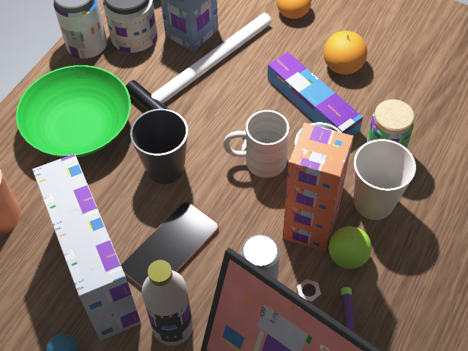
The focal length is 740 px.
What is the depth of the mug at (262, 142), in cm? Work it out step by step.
True size ≈ 10.2 cm
Edge pixels: (246, 163), (284, 116)
Size in the image = sqrt((284 - 246)^2 + (163 - 116)^2) = 60 px
Depth = focal length * true size / size in the image = 740 * 10.2 / 60 = 125.8 cm
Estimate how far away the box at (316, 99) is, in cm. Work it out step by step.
True size ≈ 19.4 cm
Edge pixels: (273, 62), (355, 133)
Size in the image = sqrt((355 - 273)^2 + (133 - 62)^2) = 108 px
Depth = focal length * true size / size in the image = 740 * 19.4 / 108 = 132.9 cm
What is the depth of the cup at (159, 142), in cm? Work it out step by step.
True size ≈ 12.2 cm
Edge pixels: (159, 109), (159, 183)
Size in the image = 183 - 109 = 74 px
Depth = focal length * true size / size in the image = 740 * 12.2 / 74 = 122.0 cm
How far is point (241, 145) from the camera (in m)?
1.25
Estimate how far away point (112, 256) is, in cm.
96.1
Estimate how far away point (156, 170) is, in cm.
116.6
